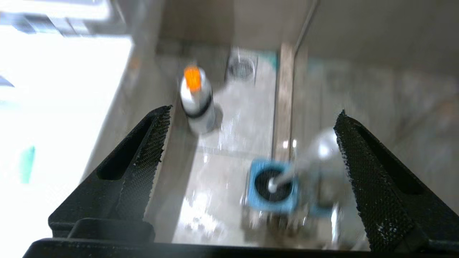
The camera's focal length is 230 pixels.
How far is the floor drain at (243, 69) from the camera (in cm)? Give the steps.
True size ≈ 8.1 cm
Edge pixels: (229, 68), (253, 70)
Size in pixels = sqrt((253 - 229)^2 + (70 - 68)^2) = 24 px
Distance = focal length * true size / size in pixels = 230 * 8.1 / 24 = 77.6 cm
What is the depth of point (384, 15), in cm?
55.1
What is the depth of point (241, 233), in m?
0.609
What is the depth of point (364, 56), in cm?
69.1
